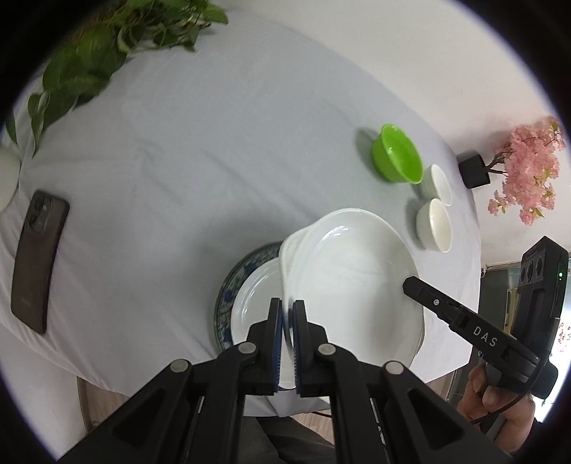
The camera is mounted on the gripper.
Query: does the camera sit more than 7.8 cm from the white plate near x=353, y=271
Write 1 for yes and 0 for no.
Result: 1
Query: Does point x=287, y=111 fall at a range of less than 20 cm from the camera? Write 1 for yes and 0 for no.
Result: 0
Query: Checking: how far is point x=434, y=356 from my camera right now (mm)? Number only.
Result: 375
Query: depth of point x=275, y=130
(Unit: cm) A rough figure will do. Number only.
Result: 28
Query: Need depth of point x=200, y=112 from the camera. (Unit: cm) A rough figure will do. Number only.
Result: 23
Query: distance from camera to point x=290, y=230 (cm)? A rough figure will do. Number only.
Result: 26
